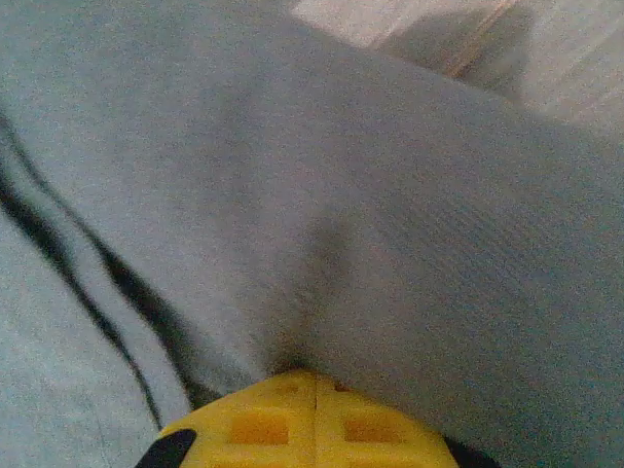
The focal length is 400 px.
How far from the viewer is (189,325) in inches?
3.99

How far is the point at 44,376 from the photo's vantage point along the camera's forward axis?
122 mm

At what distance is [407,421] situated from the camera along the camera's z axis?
0.068 metres

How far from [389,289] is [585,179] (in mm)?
37

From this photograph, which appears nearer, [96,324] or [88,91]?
[88,91]

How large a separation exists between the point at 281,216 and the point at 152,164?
0.032m

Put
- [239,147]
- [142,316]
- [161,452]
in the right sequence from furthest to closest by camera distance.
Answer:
1. [142,316]
2. [239,147]
3. [161,452]

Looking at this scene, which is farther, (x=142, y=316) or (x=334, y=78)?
(x=142, y=316)

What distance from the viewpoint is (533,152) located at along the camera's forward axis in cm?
6.6

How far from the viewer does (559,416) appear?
0.064 m

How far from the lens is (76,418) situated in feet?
0.410

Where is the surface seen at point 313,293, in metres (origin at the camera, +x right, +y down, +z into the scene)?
(0.000, 0.012, 0.079)

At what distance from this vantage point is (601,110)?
2.45 inches

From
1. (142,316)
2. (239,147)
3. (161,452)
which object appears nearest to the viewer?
(161,452)

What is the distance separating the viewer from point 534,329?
0.213ft

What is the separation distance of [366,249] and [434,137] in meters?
0.023

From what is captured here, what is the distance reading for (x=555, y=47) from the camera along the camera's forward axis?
6.1 cm

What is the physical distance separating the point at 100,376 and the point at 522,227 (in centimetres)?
11.6

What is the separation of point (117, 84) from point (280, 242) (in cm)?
4.9

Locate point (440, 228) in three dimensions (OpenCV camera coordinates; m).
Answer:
(0.022, -0.001, 0.068)

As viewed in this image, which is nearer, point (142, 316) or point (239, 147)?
point (239, 147)

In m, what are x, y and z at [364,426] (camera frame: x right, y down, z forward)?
(0.009, 0.034, 0.071)
